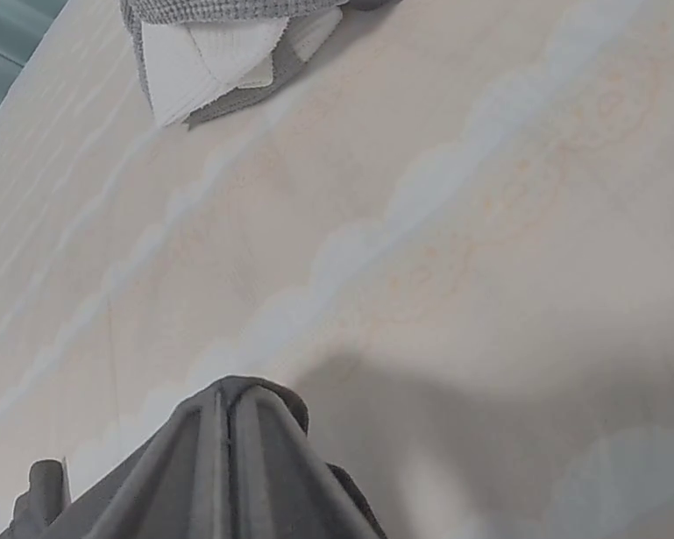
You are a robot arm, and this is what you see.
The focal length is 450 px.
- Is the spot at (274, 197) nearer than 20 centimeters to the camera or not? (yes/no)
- yes
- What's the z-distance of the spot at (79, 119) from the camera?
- It's 33.8 centimeters away.
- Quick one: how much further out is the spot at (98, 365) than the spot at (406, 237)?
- 7.1 centimeters.
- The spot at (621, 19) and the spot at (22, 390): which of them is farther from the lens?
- My answer is the spot at (22, 390).
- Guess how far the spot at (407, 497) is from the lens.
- Depth: 9.8 centimeters.
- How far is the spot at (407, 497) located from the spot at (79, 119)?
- The distance is about 38.1 centimeters.
